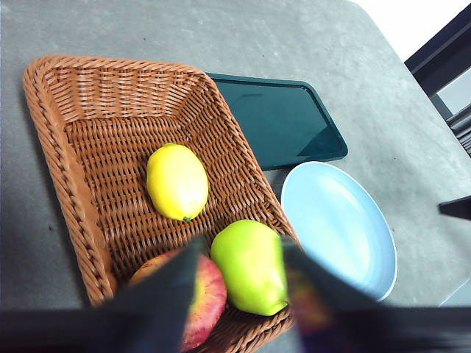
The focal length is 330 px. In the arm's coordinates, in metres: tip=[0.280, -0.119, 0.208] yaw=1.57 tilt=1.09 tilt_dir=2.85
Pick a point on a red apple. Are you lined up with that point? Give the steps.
Red apple: pixel (207, 293)
Spot straight below the gripper: (124, 342)
Offset right in the image ≈ 0.037 m
Offset up in the image ≈ 0.022 m
Image right, in the arm's axes = (cos(yaw), sin(yaw)) = (cos(1.57), sin(1.57)) = (0.001, 1.000)
Image up, in the arm's axes = (-sin(yaw), cos(yaw)) = (-1.000, 0.001)
Move = offset right × image right + offset up × image up = 0.037 × (0.001, 1.000) + 0.022 × (-1.000, 0.001) = (-0.022, 0.037) m
New position = tip + move = (0.280, -0.119) + (-0.022, 0.037) = (0.258, -0.082) m
Distance to move = √((-0.022)² + 0.037²) = 0.043 m
Lined up (within 0.02 m)? 0.043 ≥ 0.02, so no
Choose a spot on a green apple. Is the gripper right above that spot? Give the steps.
Green apple: pixel (251, 267)
Spot straight below the gripper: (124, 342)
Offset right in the image ≈ 0.075 m
Offset up in the image ≈ 0.049 m
Image right, in the arm's axes = (cos(yaw), sin(yaw)) = (cos(1.57), sin(1.57)) = (0.001, 1.000)
Image up, in the arm's axes = (-sin(yaw), cos(yaw)) = (-1.000, 0.001)
Move = offset right × image right + offset up × image up = 0.075 × (0.001, 1.000) + 0.049 × (-1.000, 0.001) = (-0.049, 0.075) m
New position = tip + move = (0.280, -0.119) + (-0.049, 0.075) = (0.231, -0.044) m
Distance to move = √((-0.049)² + 0.075²) = 0.090 m
Lined up (within 0.02 m)? 0.090 ≥ 0.02, so no
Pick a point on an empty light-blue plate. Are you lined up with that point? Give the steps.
Empty light-blue plate: pixel (339, 227)
Spot straight below the gripper: (124, 342)
Offset right in the image ≈ 0.267 m
Offset up in the image ≈ 0.172 m
Image right, in the arm's axes = (cos(yaw), sin(yaw)) = (cos(1.57), sin(1.57)) = (0.001, 1.000)
Image up, in the arm's axes = (-sin(yaw), cos(yaw)) = (-1.000, 0.001)
Move = offset right × image right + offset up × image up = 0.267 × (0.001, 1.000) + 0.172 × (-1.000, 0.001) = (-0.172, 0.267) m
New position = tip + move = (0.280, -0.119) + (-0.172, 0.267) = (0.108, 0.148) m
Distance to move = √((-0.172)² + 0.267²) = 0.318 m
Lined up (within 0.02 m)? 0.318 ≥ 0.02, so no
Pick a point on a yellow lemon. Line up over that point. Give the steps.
Yellow lemon: pixel (176, 182)
Spot straight below the gripper: (124, 342)
Offset right in the image ≈ 0.006 m
Offset up in the image ≈ 0.119 m
Image right, in the arm's axes = (cos(yaw), sin(yaw)) = (cos(1.57), sin(1.57)) = (0.001, 1.000)
Image up, in the arm's axes = (-sin(yaw), cos(yaw)) = (-1.000, 0.001)
Move = offset right × image right + offset up × image up = 0.006 × (0.001, 1.000) + 0.119 × (-1.000, 0.001) = (-0.119, 0.006) m
New position = tip + move = (0.280, -0.119) + (-0.119, 0.006) = (0.161, -0.113) m
Distance to move = √((-0.119)² + 0.006²) = 0.119 m
Lined up before the move (within 0.02 m)? 0.119 ≥ 0.02, so no
